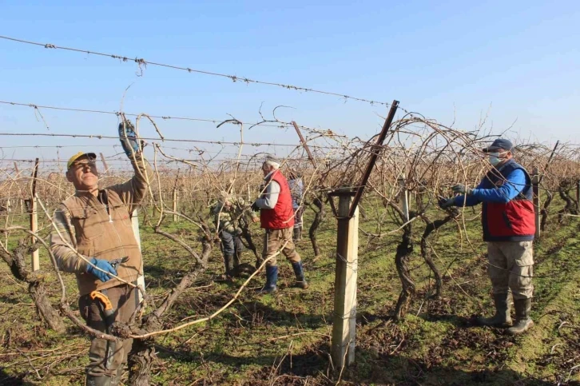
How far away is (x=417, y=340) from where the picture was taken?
11.5 ft

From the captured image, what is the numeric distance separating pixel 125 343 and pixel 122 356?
9 cm

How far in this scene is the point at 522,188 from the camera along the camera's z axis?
334 cm

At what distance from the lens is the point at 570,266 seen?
17.7 feet

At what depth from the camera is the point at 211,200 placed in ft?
22.7

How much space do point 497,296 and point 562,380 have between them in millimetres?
974

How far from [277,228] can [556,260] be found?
4.13 meters

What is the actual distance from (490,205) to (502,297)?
85 centimetres

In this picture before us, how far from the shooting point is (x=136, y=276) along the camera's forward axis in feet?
8.57

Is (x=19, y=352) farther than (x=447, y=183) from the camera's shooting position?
No

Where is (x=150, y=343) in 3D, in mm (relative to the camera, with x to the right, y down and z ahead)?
(-760, 819, 2199)

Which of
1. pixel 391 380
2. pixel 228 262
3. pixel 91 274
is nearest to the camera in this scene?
pixel 91 274

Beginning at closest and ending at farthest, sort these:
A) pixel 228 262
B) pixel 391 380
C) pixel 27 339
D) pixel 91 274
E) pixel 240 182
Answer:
pixel 91 274 < pixel 391 380 < pixel 27 339 < pixel 228 262 < pixel 240 182

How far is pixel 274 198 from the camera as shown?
437 cm

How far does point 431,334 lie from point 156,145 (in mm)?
2871

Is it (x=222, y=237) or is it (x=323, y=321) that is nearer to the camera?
(x=323, y=321)

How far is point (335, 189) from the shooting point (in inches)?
111

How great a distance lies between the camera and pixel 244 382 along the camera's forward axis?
2936 millimetres

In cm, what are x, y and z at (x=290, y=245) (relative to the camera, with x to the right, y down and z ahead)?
(0, 60, 458)

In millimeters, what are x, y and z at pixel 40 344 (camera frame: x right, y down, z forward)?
(-2218, 1349, 3582)

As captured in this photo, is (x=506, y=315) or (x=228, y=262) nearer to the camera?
(x=506, y=315)

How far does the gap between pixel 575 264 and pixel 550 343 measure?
2726mm

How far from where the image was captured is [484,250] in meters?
6.51
